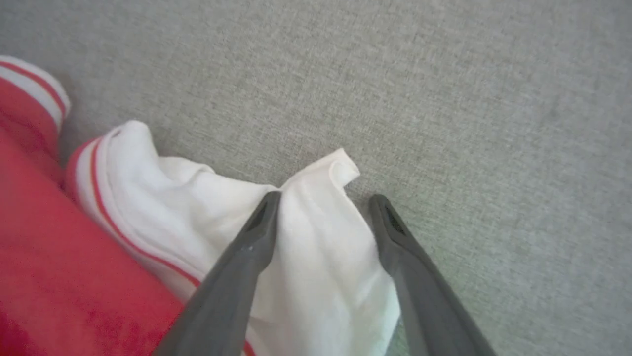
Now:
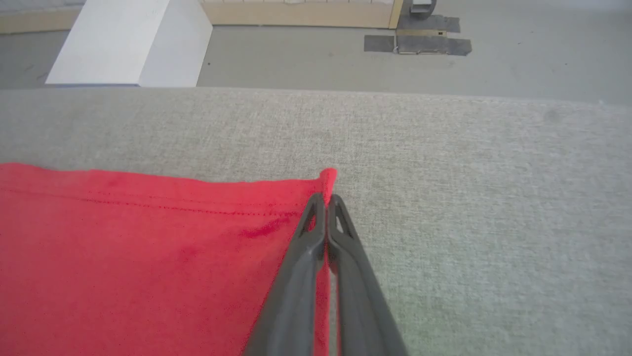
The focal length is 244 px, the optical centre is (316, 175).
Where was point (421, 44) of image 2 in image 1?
out of view
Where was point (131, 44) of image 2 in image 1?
out of view
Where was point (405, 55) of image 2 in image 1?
out of view
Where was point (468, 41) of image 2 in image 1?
out of view
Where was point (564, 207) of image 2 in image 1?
out of view
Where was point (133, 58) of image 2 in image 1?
out of view
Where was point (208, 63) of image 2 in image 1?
out of view
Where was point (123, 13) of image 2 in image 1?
out of view
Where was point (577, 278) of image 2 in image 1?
out of view
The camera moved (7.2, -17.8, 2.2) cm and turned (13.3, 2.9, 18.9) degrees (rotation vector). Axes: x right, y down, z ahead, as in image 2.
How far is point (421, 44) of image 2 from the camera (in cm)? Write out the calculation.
Same point in image 1: out of view, so can't triangulate
Depth by eye ~ 60.9 cm
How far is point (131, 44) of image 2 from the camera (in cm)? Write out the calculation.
Same point in image 1: out of view, so can't triangulate
Depth by eye ~ 47.6 cm
